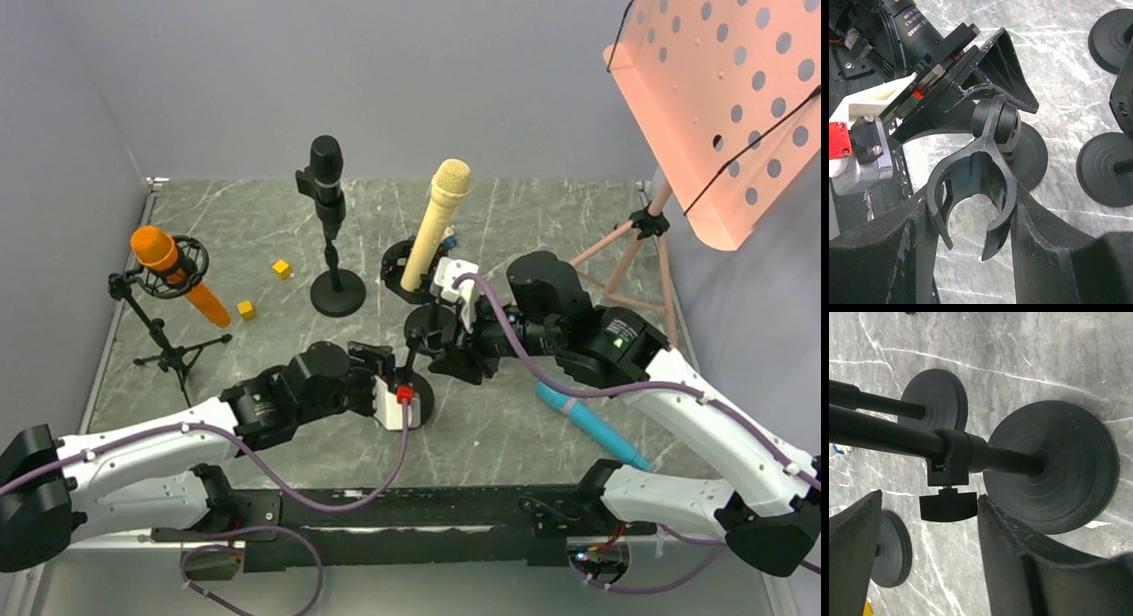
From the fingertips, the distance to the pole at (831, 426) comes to 3.1 in.
